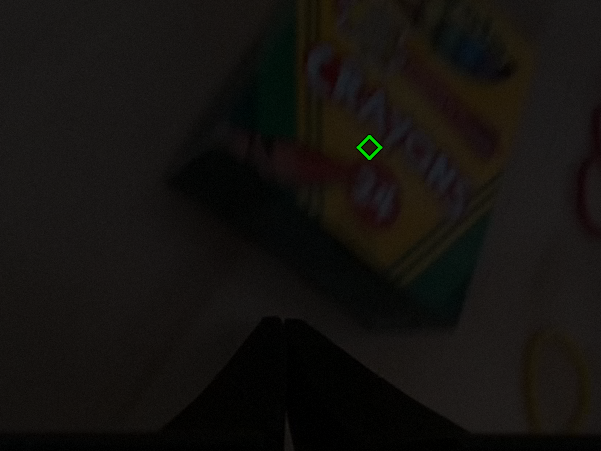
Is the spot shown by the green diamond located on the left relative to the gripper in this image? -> No
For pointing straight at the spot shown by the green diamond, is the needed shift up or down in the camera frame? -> Up
